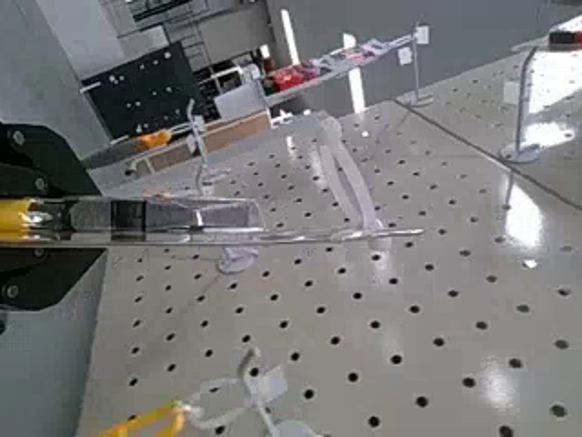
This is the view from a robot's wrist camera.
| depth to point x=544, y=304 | 25.3 cm |
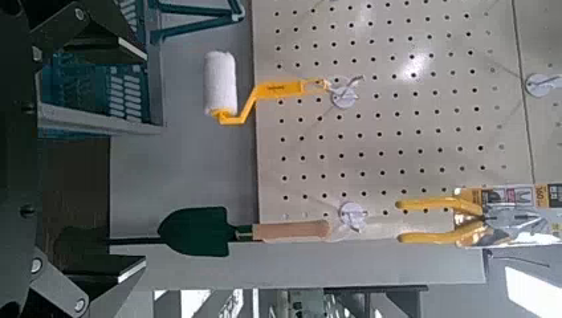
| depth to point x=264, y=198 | 43.1 cm |
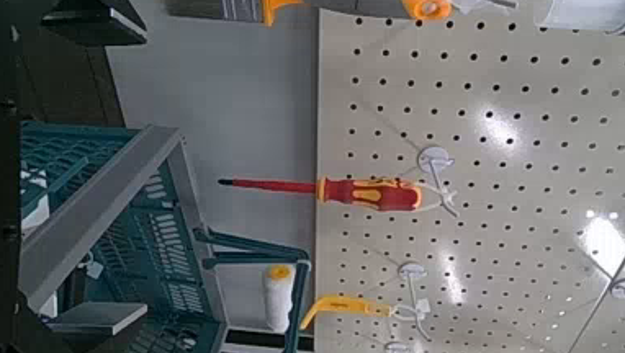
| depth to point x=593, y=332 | 51.1 cm |
